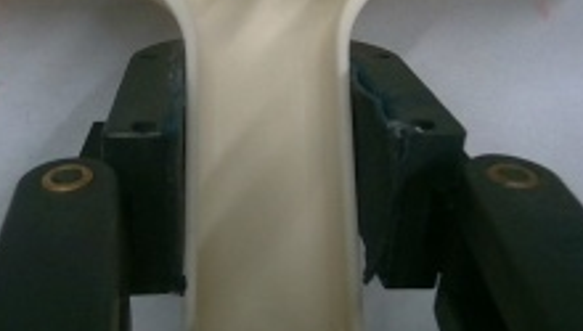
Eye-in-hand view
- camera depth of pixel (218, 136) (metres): 0.096
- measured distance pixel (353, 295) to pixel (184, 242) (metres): 0.027
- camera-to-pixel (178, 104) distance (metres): 0.075
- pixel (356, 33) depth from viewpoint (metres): 0.103
